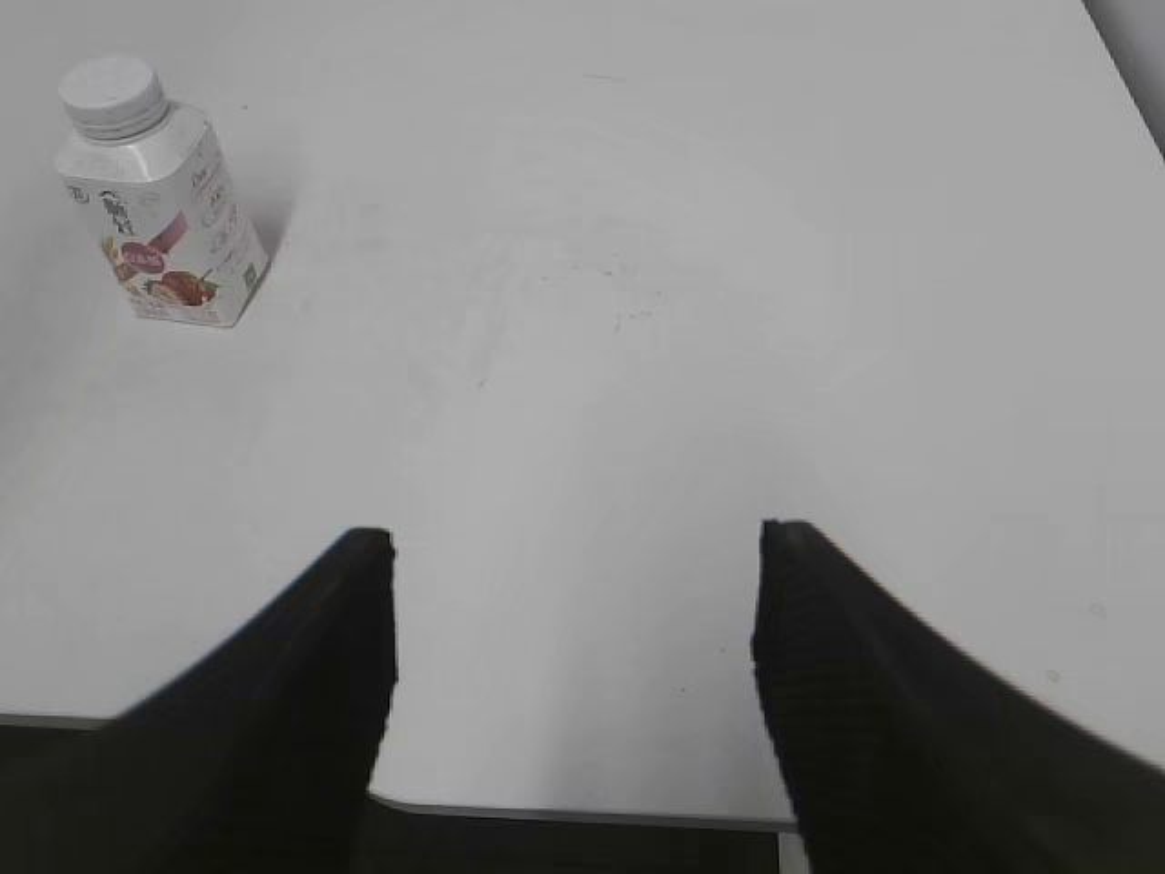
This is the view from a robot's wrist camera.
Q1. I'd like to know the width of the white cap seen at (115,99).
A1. 0.038 m.

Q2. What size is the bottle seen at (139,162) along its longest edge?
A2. 0.129 m.

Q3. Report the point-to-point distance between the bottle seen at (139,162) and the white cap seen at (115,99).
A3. 0.027 m.

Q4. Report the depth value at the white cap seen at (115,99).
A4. 0.372 m.

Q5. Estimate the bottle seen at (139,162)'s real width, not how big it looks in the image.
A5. 0.065 m.

